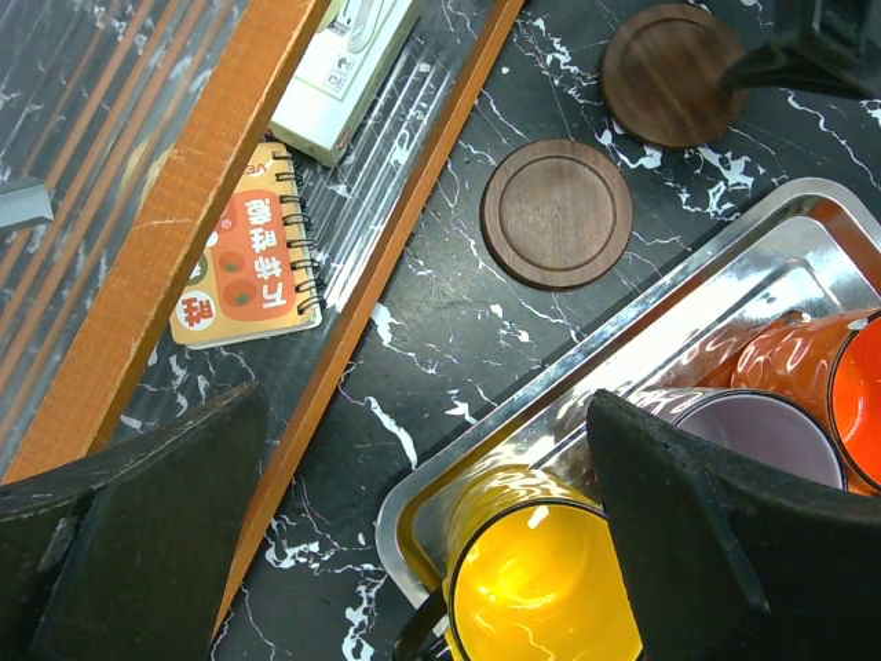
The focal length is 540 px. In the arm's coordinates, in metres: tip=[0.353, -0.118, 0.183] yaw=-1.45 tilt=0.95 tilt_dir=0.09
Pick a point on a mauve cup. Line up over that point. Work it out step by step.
Mauve cup: pixel (760, 426)
Going straight down, the gripper lands at: (417, 389)
Error right in the picture ≈ 0.159 m
Error up in the picture ≈ -0.014 m
Picture right, in the arm's axes = (cos(yaw), sin(yaw)) = (cos(-1.45), sin(-1.45)) = (0.121, -0.993)
Picture up, in the arm's axes = (-sin(yaw), cos(yaw)) = (0.993, 0.121)
Move = error right × picture right + error up × picture up = 0.159 × (0.121, -0.993) + (-0.014) × (0.993, 0.121) = (0.005, -0.160) m
New position = tip + move = (0.353, -0.118) + (0.005, -0.160) = (0.358, -0.278) m
Distance to move = √(0.005² + (-0.160)²) = 0.160 m
Lined up already (within 0.02 m)? 0.160 ≥ 0.02, so no
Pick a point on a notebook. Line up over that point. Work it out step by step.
Notebook: pixel (252, 288)
Going straight down, the gripper lands at: (417, 389)
Error right in the picture ≈ -0.093 m
Error up in the picture ≈ 0.057 m
Picture right, in the arm's axes = (cos(yaw), sin(yaw)) = (cos(-1.45), sin(-1.45)) = (0.121, -0.993)
Picture up, in the arm's axes = (-sin(yaw), cos(yaw)) = (0.993, 0.121)
Move = error right × picture right + error up × picture up = -0.093 × (0.121, -0.993) + 0.057 × (0.993, 0.121) = (0.045, 0.099) m
New position = tip + move = (0.353, -0.118) + (0.045, 0.099) = (0.398, -0.019) m
Distance to move = √(0.045² + 0.099²) = 0.109 m
Lined up already (within 0.02 m)? 0.109 ≥ 0.02, so no
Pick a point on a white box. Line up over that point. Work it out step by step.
White box: pixel (350, 55)
Going straight down, the gripper lands at: (417, 389)
Error right in the picture ≈ -0.037 m
Error up in the picture ≈ 0.176 m
Picture right, in the arm's axes = (cos(yaw), sin(yaw)) = (cos(-1.45), sin(-1.45)) = (0.121, -0.993)
Picture up, in the arm's axes = (-sin(yaw), cos(yaw)) = (0.993, 0.121)
Move = error right × picture right + error up × picture up = -0.037 × (0.121, -0.993) + 0.176 × (0.993, 0.121) = (0.170, 0.058) m
New position = tip + move = (0.353, -0.118) + (0.170, 0.058) = (0.523, -0.060) m
Distance to move = √(0.170² + 0.058²) = 0.180 m
Lined up already (within 0.02 m)? 0.180 ≥ 0.02, so no
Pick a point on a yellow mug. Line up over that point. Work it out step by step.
Yellow mug: pixel (533, 591)
Going straight down, the gripper lands at: (417, 389)
Error right in the picture ≈ 0.066 m
Error up in the picture ≈ -0.113 m
Picture right, in the arm's axes = (cos(yaw), sin(yaw)) = (cos(-1.45), sin(-1.45)) = (0.121, -0.993)
Picture up, in the arm's axes = (-sin(yaw), cos(yaw)) = (0.993, 0.121)
Move = error right × picture right + error up × picture up = 0.066 × (0.121, -0.993) + (-0.113) × (0.993, 0.121) = (-0.104, -0.079) m
New position = tip + move = (0.353, -0.118) + (-0.104, -0.079) = (0.249, -0.197) m
Distance to move = √((-0.104)² + (-0.079)²) = 0.131 m
Lined up already (within 0.02 m)? 0.131 ≥ 0.02, so no
